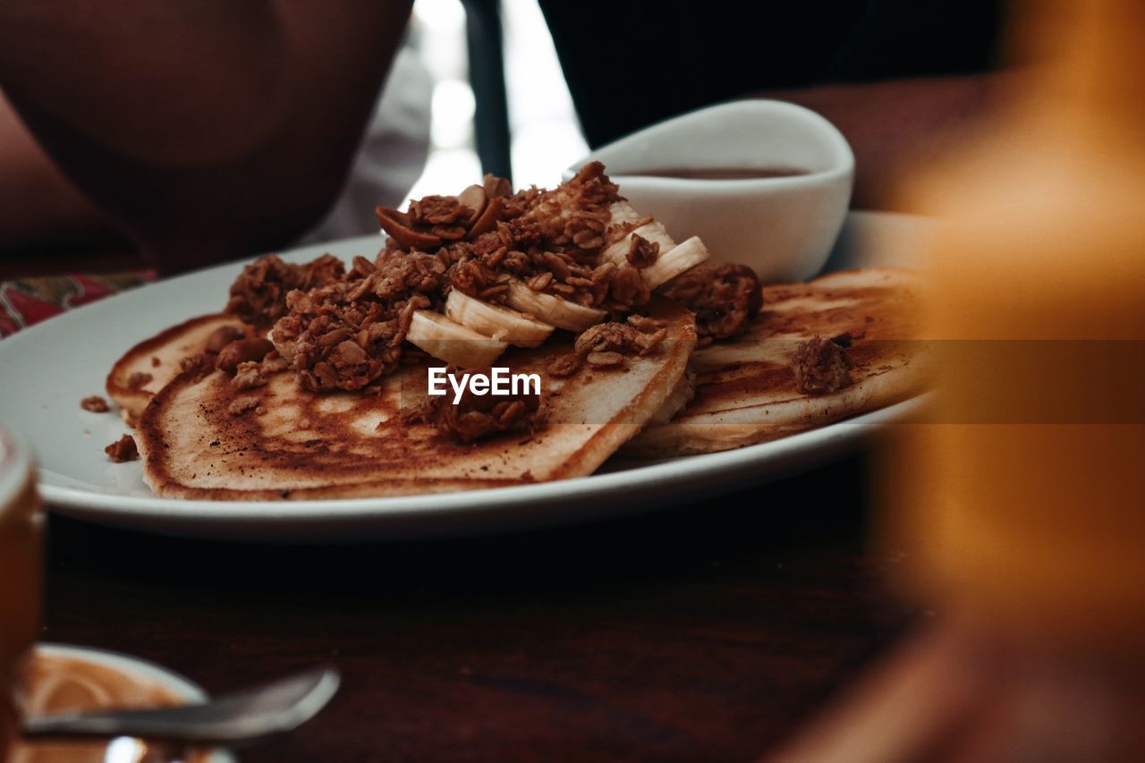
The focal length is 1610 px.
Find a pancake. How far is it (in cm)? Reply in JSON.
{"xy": [384, 437], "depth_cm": 40.4}
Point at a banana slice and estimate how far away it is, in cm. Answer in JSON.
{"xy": [496, 321], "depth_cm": 41.9}
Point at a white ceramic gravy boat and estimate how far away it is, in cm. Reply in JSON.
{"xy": [741, 205], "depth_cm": 53.3}
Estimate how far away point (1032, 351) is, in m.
0.24
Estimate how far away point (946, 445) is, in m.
0.24
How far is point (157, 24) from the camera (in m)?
0.71
